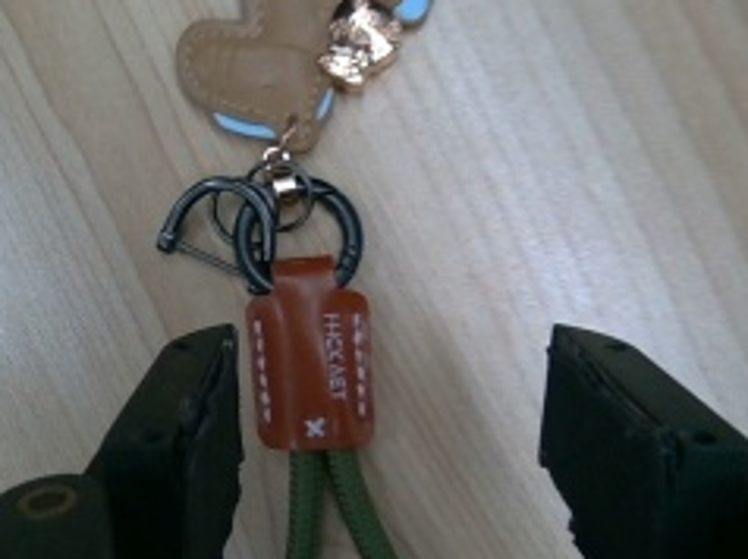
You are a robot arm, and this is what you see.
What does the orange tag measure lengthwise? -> about 3.9 centimetres
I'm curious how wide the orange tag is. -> about 2.4 centimetres
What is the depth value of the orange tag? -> about 13.9 centimetres
